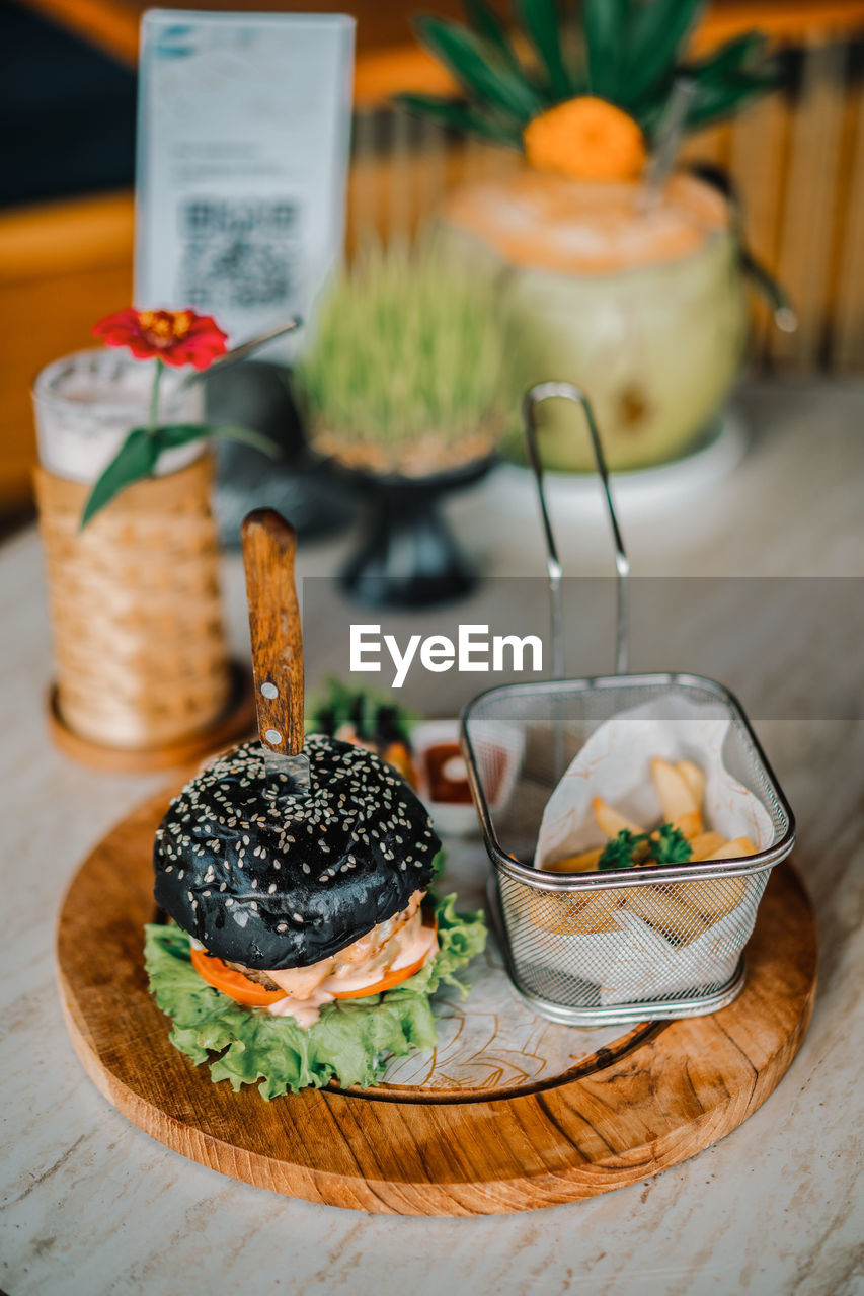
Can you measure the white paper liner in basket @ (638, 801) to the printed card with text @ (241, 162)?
47.2 centimetres
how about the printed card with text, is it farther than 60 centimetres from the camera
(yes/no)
Yes
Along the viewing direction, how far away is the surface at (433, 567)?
98.7 centimetres
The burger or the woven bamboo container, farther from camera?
The woven bamboo container
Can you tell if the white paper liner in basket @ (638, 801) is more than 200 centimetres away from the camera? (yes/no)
No
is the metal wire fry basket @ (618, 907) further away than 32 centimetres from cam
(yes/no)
Yes
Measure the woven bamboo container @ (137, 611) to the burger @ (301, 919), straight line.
22.1 centimetres
